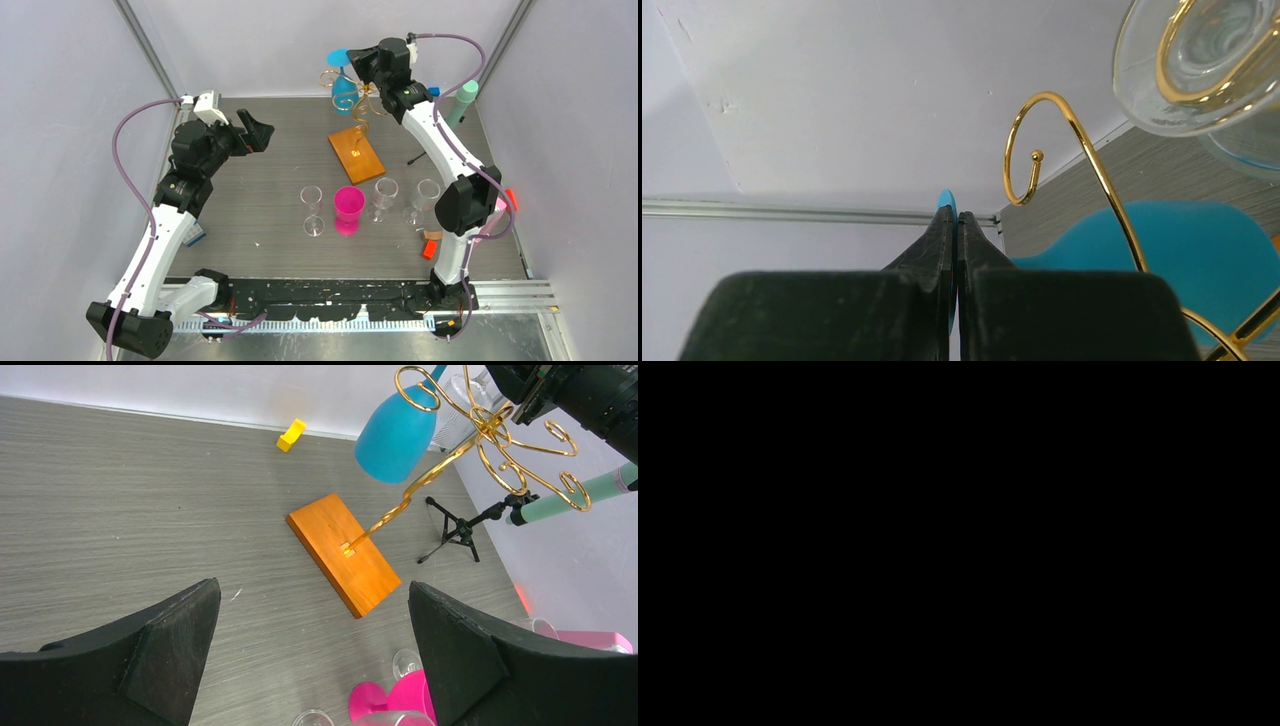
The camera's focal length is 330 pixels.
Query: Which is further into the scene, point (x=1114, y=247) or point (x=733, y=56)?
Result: Point (x=733, y=56) is the farther one.
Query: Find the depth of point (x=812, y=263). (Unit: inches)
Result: Around 28.4in.
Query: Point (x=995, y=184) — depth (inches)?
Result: Estimated at 28.1in.
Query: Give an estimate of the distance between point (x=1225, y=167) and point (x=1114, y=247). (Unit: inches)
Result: Looks like 12.6in.
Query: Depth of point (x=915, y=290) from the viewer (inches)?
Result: Maybe 1.6in.
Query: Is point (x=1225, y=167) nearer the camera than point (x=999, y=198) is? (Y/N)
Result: Y.
